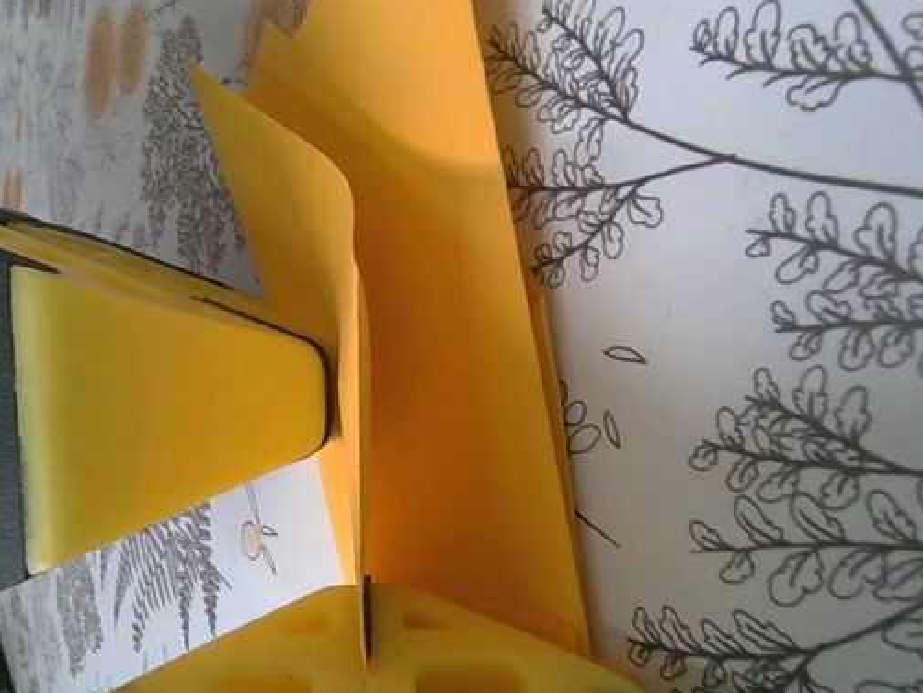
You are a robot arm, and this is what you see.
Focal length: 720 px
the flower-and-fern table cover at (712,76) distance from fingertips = 7.4 centimetres
